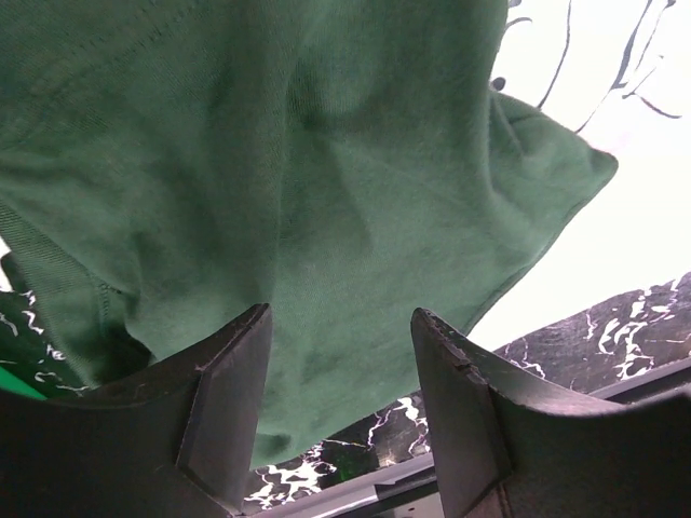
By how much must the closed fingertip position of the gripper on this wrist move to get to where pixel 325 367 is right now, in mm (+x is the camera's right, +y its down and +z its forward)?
(-9, 34, 66)

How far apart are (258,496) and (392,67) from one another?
306 mm

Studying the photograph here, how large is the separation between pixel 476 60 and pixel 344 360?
0.491 feet

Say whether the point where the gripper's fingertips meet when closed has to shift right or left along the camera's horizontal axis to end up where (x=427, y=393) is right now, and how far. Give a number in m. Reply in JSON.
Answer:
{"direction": "right", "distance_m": 0.026}

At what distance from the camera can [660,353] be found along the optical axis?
305mm

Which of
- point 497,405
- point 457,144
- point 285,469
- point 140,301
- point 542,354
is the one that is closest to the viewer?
point 497,405

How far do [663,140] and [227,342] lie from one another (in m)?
0.195

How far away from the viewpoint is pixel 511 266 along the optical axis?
196 millimetres

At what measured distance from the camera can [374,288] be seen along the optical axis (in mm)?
191

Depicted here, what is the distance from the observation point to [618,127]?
6.65 inches

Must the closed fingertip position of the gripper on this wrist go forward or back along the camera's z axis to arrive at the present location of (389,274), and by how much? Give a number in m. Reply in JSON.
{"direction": "forward", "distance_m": 0.038}

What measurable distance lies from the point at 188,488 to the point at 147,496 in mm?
11

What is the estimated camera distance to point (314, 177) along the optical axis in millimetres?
153

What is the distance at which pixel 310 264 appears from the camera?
0.173m

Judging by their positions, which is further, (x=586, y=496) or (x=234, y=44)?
(x=234, y=44)

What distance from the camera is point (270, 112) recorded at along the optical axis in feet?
0.415

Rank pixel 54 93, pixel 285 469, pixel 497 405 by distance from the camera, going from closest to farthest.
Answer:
pixel 497 405
pixel 54 93
pixel 285 469

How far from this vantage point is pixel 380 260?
18.1 cm

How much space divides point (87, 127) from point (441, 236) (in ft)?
0.433

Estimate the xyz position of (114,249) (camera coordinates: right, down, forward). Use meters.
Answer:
(-0.086, -0.005, 0.155)

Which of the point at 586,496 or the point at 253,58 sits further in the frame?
the point at 253,58

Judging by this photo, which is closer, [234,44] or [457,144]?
[234,44]

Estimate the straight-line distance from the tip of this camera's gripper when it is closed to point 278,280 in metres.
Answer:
0.038

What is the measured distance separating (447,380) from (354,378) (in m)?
0.126

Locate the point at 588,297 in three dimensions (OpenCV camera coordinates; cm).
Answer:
(14.1, 2.0, 24.3)

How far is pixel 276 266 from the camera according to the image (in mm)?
170

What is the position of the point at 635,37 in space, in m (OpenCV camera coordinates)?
(0.102, -0.080, 0.148)
